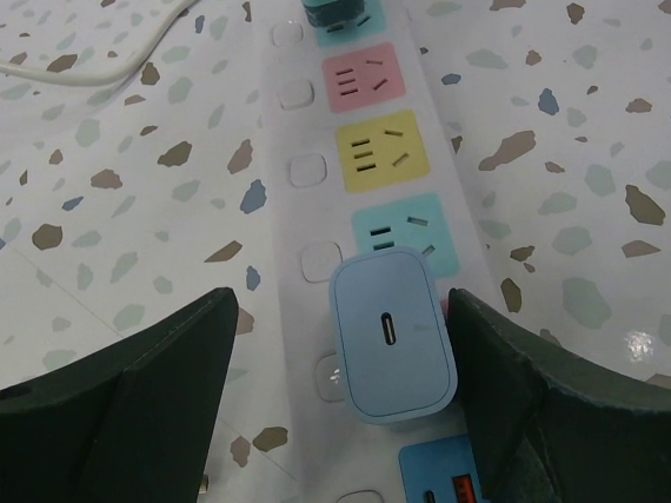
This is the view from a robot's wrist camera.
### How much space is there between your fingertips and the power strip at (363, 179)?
2.2 in.

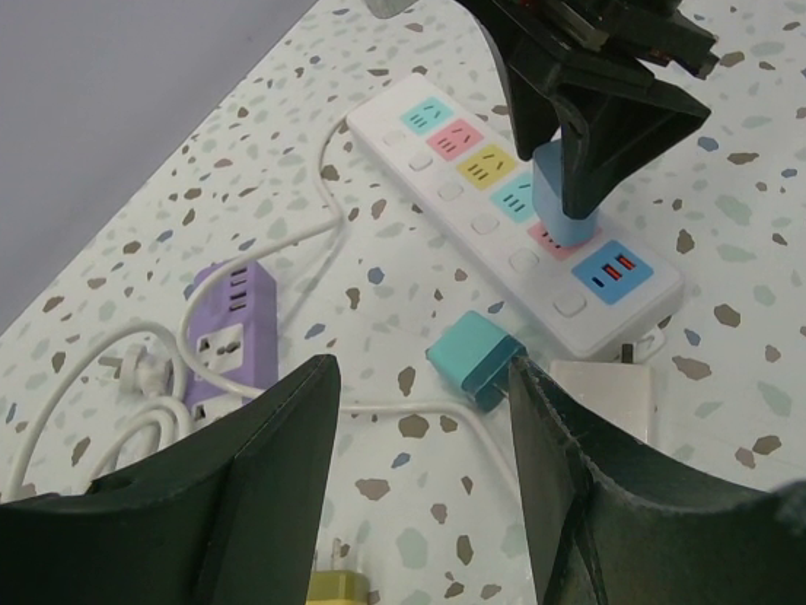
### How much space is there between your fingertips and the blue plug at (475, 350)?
6.9 in.

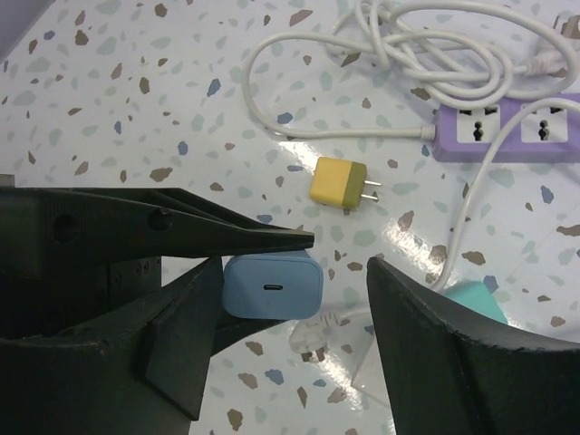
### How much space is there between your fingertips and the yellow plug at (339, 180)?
7.0 in.

